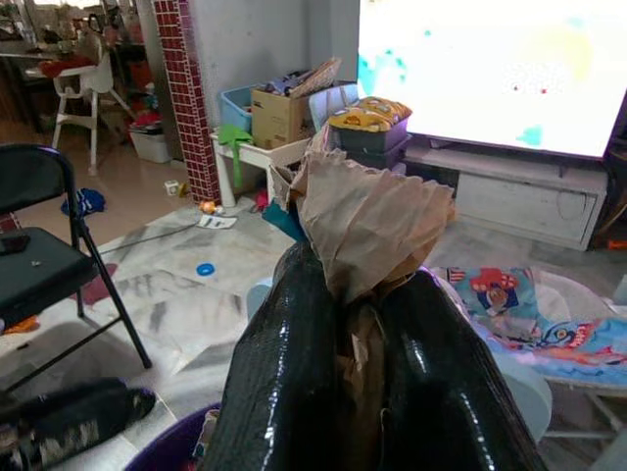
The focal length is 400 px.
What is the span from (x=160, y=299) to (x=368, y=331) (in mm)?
1552

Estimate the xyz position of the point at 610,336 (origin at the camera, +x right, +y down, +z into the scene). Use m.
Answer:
(0.645, 0.230, 0.856)

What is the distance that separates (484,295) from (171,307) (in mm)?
1056

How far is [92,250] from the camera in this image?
106.7 cm

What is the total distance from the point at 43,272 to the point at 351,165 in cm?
115.2

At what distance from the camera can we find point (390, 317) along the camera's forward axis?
64 mm

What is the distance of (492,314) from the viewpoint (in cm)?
115.1

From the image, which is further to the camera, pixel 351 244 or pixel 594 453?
pixel 594 453

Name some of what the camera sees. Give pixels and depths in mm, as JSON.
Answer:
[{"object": "crumpled brown paper scrap", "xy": [369, 221], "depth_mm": 68}]

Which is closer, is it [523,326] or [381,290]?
[381,290]

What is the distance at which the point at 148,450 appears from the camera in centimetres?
36.2

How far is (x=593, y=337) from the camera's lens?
2.903ft

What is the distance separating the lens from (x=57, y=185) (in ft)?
3.21

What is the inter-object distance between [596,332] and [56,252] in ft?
4.44

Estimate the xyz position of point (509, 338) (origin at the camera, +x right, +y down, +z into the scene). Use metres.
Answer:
(0.521, 0.285, 1.041)

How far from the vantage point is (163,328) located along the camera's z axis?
4.448 feet

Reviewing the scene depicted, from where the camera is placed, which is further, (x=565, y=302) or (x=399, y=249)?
(x=565, y=302)

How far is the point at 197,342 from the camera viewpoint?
1.29 meters
